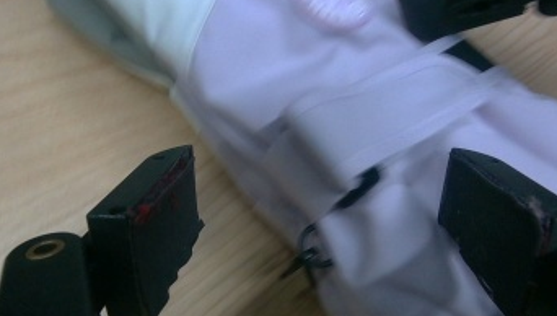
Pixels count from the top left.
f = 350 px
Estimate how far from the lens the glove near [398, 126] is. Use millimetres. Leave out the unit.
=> 86
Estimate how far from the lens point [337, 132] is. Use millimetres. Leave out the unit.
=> 82
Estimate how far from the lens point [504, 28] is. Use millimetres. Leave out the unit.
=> 250
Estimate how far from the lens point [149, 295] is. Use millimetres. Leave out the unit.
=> 66
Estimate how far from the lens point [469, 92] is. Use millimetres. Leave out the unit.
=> 97
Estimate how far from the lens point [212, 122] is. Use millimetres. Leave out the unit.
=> 109
